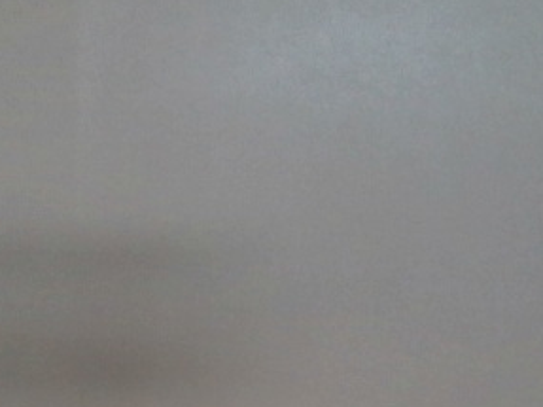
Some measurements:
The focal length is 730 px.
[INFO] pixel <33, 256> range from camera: 0.61 metres.
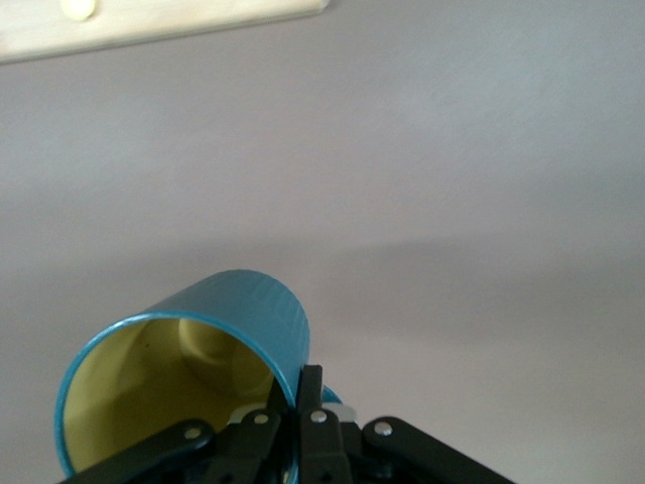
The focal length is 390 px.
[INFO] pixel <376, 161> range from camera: 0.30 metres.
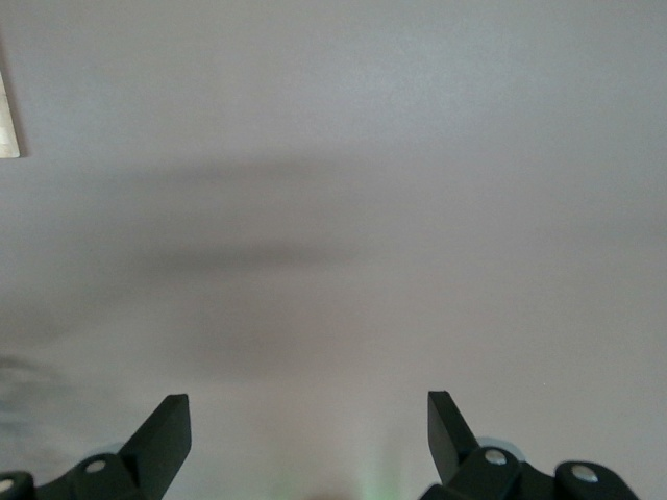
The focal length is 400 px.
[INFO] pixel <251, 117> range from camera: 0.48 metres.
